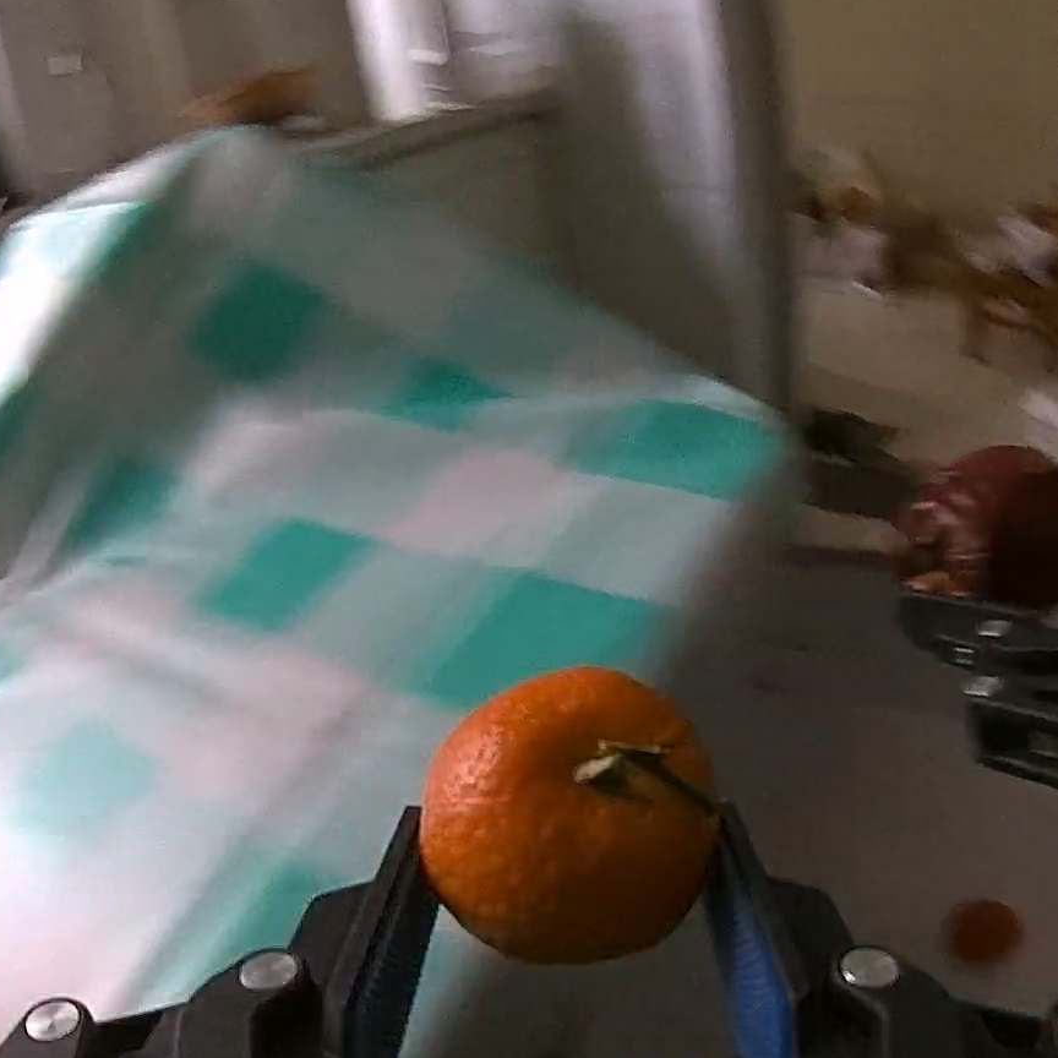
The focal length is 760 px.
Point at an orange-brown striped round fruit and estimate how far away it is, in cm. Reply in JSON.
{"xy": [560, 855], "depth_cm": 9.3}
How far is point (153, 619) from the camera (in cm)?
25.3
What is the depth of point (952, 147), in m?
2.00
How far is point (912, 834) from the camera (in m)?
0.39
